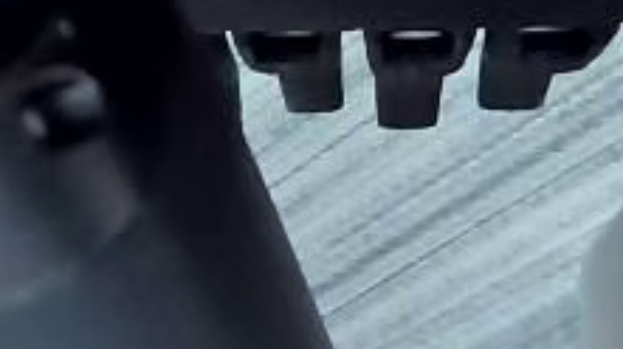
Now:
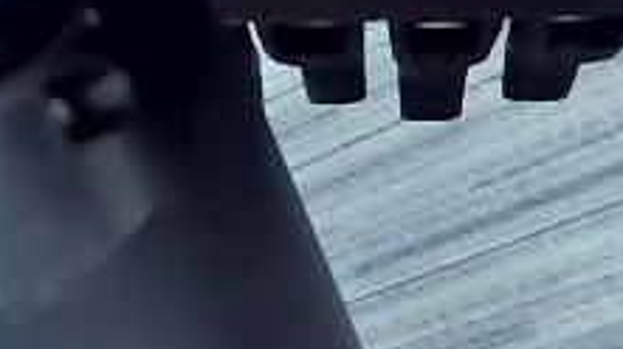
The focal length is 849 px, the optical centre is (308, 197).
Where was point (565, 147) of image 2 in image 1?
[398, 200]
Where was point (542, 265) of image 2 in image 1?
[395, 309]
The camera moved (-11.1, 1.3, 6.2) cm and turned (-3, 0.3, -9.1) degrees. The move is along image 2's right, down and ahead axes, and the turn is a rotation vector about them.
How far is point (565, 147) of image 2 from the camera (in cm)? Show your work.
Match in image 1: (398, 200)
Lens distortion: small
Corrected for the turn = (398, 200) rotated by (3, -0.3, 9.1) degrees = (396, 170)
Parallax in x = 396 - 565 = -169 px
Pixels from centre = 396 - 308 = 88 px
Depth = (focal length * move right - pixels from centre * move ahead) / parallax = (849 * (-11.1) - 88 * 6.2) / (-169) = (-9423.9 - 545.6) / (-169) = -9969.5 / (-169) = 59.0 cm
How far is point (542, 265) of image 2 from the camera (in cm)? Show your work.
Match in image 1: (395, 309)
Lens distortion: small
Corrected for the turn = (395, 309) rotated by (3, -0.3, 9.1) degrees = (375, 276)
Parallax in x = 375 - 542 = -167 px
Pixels from centre = 375 - 308 = 67 px
Depth = (focal length * move right - pixels from centre * move ahead) / parallax = (849 * (-11.1) - 67 * 6.2) / (-167) = (-9423.9 - 415.4) / (-167) = -9839.3 / (-167) = 58.9 cm
